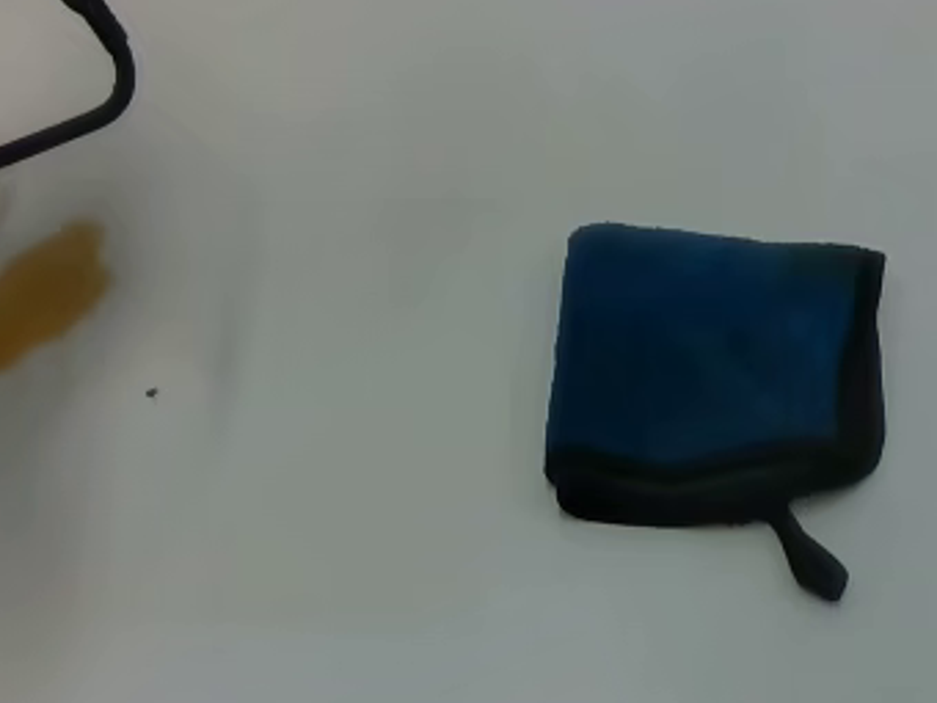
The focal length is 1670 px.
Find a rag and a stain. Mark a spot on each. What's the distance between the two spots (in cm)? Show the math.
Rag: at (715, 373), depth: about 58.2 cm
Stain: at (26, 299), depth: about 62.9 cm
Difference across the image: about 25.5 cm
Depth difference = 62.9 - 58.2 = 4.7 cm
Distance = sqrt(difference across the image^2 + depth difference^2) = sqrt(25.5^2 + 4.7^2) = 25.9 cm
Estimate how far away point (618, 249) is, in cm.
61.0
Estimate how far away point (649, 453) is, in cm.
56.6
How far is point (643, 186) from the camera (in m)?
0.650
